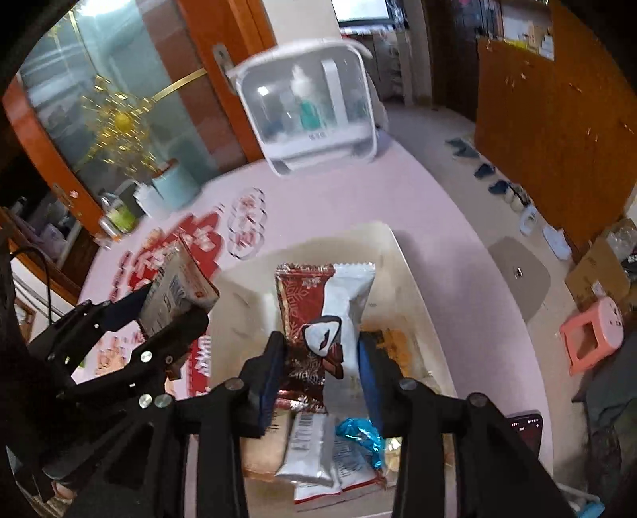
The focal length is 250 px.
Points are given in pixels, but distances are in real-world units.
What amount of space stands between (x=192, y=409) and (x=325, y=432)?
0.171 meters

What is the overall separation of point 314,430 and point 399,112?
3001 mm

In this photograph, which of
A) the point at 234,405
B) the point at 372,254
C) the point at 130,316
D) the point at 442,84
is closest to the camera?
the point at 234,405

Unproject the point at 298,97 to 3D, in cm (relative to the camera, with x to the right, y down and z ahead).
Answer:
(-4.2, -36.2, 40.1)

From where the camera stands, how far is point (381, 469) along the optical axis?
19.4cm

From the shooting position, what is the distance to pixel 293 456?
0.585 ft

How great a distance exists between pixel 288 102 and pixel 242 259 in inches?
13.23

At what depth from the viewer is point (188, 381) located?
1.079 ft

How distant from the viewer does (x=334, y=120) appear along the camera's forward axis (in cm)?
42.4

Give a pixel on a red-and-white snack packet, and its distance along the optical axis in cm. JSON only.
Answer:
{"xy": [327, 315], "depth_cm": 11.2}

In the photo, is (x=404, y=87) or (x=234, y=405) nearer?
(x=234, y=405)

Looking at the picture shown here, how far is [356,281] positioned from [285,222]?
0.376 m

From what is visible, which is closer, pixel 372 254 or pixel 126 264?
pixel 372 254

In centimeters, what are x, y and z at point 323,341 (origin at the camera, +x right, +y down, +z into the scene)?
(0.2, 3.1, 11.2)

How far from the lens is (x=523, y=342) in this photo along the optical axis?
9.44 inches

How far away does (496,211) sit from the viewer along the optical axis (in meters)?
1.232

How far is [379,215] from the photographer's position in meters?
0.423

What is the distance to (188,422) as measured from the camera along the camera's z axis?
2.45 inches
